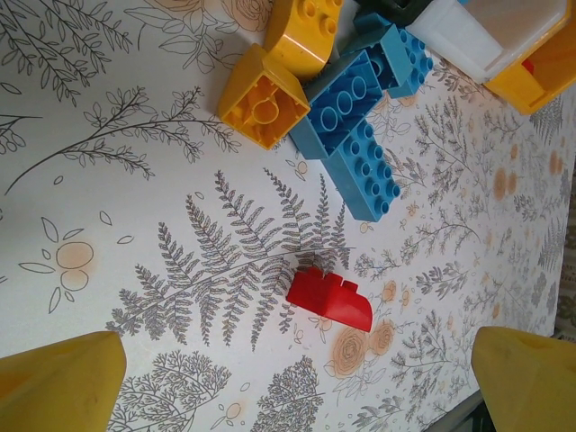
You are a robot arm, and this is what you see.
[request] The surface at x=483, y=96 farther than the surface at x=399, y=140 by (cm)? Round it. Answer in JSON.
[reply] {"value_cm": 9}
[request] Estimate the distance between the camera and the red lego at pixel x=328, y=300. Report lengths in cm. Round it. Answer in JSON.
[reply] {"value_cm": 19}
[request] Between the surface at x=111, y=307 and the surface at x=472, y=46, what's closest to the camera? Answer in JSON.
[reply] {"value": "surface at x=111, y=307"}
[request] The surface at x=96, y=347 — depth (cm)? Round it. Answer in JSON.
[reply] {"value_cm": 8}
